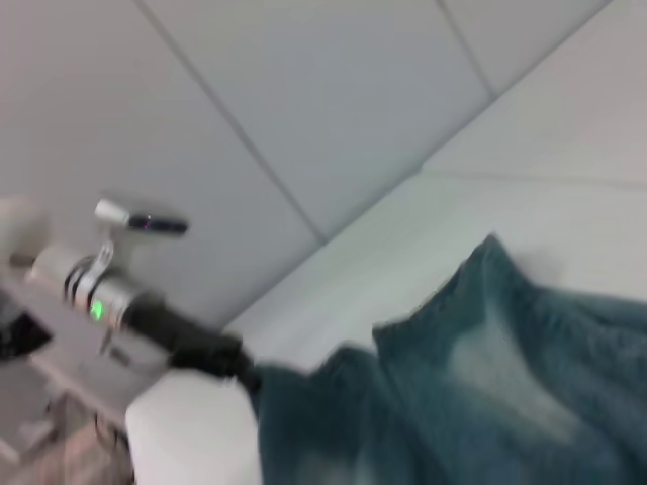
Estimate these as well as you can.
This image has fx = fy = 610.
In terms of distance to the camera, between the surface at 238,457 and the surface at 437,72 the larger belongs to the surface at 437,72.
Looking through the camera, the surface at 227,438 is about 66.8 centimeters away.
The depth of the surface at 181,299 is 91.0 centimeters.
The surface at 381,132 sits 98.1 centimeters from the camera.
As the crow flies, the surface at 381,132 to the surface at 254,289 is 32.1 centimeters.
